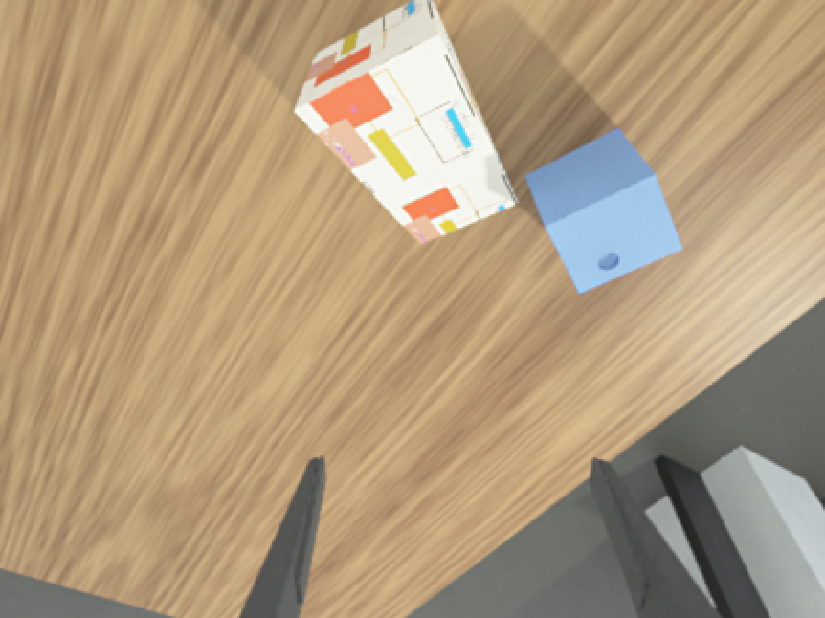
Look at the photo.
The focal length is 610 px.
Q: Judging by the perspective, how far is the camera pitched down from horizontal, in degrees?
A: approximately 53 degrees
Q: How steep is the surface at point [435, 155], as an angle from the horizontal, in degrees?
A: approximately 34 degrees
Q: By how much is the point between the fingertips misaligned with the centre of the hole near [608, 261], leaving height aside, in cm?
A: approximately 14 cm
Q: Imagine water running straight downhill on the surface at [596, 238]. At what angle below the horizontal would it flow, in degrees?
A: approximately 0 degrees
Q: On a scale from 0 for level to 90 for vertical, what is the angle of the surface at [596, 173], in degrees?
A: approximately 90 degrees
